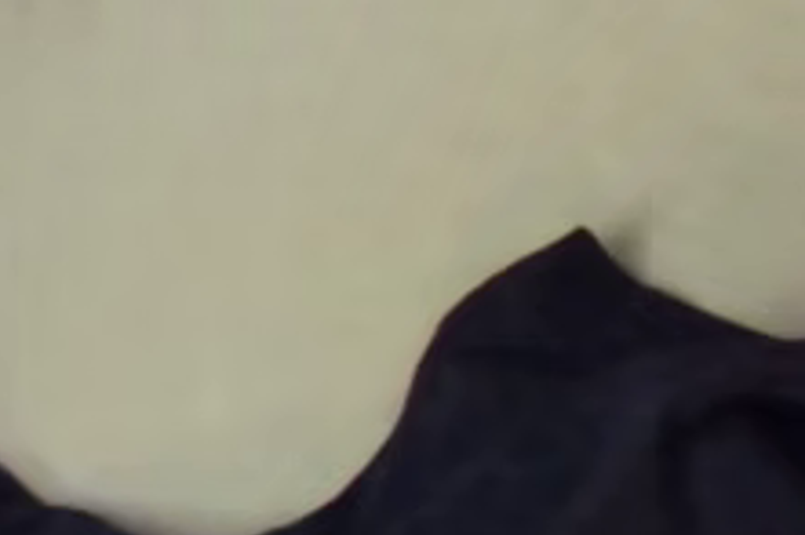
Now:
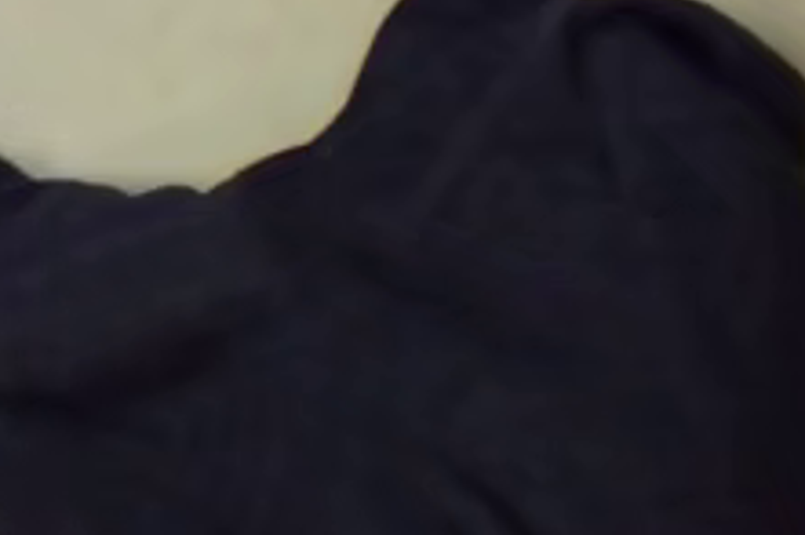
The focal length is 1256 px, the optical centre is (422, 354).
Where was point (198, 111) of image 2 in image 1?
[218, 425]
